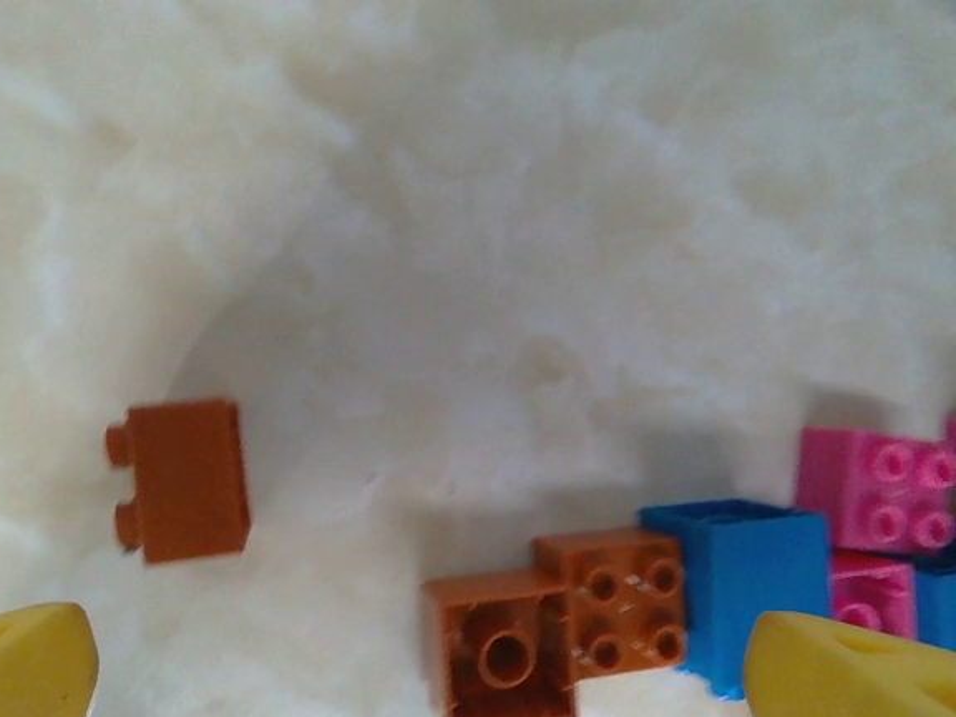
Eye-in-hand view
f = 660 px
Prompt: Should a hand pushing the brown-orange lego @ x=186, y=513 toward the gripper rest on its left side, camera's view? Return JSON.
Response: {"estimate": "yes"}

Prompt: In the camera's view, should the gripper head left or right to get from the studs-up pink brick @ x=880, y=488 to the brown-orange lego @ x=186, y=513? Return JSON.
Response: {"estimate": "left"}

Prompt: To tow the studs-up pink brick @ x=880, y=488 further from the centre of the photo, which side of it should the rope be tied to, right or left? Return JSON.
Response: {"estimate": "right"}

